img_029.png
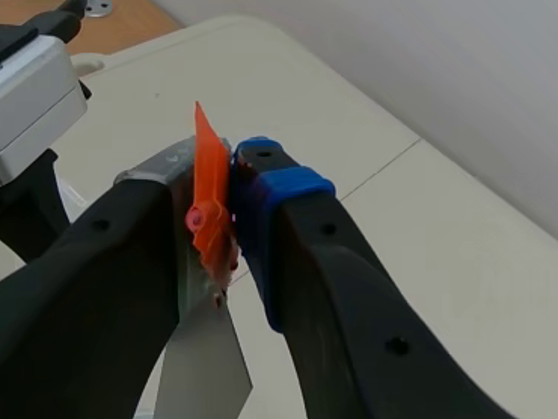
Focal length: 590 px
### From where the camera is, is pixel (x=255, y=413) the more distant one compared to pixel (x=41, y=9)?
no

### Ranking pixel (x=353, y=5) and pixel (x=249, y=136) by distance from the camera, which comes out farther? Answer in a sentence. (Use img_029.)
Between pixel (x=353, y=5) and pixel (x=249, y=136), the object deeper in the scene is pixel (x=353, y=5).

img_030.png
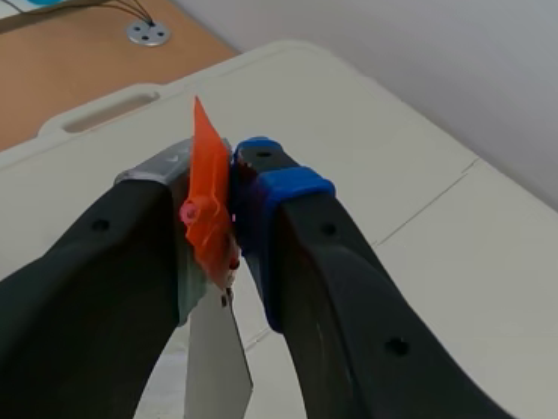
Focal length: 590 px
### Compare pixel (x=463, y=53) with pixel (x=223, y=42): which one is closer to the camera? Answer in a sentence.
Comparing pixel (x=463, y=53) and pixel (x=223, y=42), the smaller distance from the camera belongs to pixel (x=463, y=53).

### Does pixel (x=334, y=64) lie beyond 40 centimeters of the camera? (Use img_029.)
yes

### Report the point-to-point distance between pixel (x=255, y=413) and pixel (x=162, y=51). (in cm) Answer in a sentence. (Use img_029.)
Going straight from pixel (x=255, y=413) to pixel (x=162, y=51) covers 38 centimeters.

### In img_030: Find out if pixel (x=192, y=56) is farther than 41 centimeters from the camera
yes

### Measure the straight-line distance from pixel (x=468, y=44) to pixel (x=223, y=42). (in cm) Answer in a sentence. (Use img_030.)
From pixel (x=468, y=44) to pixel (x=223, y=42) it is 48 centimeters.

